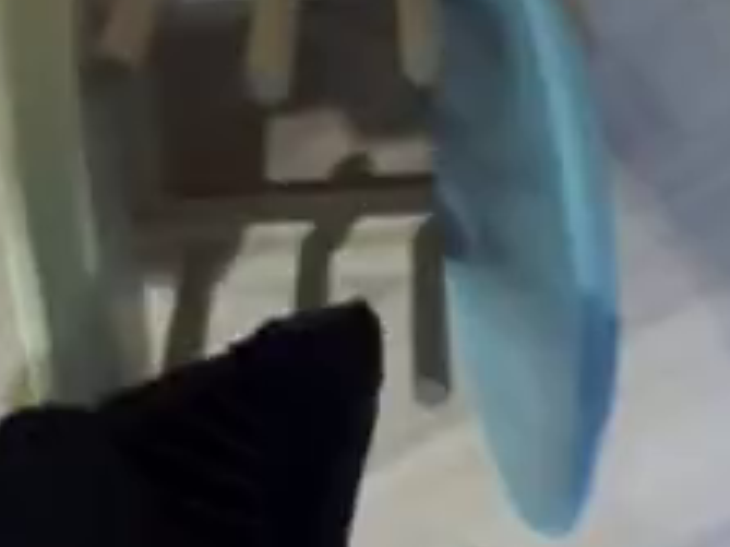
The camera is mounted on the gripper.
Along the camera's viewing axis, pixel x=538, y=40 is 170 mm out.
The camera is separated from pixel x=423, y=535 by 344 mm.
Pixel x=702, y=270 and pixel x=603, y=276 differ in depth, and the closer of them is pixel x=603, y=276.
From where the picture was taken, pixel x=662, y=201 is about 286 mm away.
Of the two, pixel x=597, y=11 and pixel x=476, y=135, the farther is pixel x=597, y=11.
